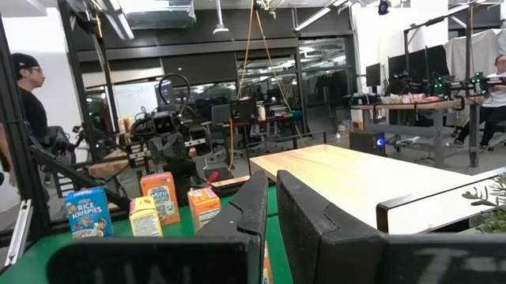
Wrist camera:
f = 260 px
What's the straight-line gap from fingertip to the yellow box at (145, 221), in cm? 36.2
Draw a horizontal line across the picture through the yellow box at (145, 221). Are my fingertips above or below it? above
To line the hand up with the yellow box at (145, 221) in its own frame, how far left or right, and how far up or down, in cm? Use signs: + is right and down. (-18.1, 20.4)
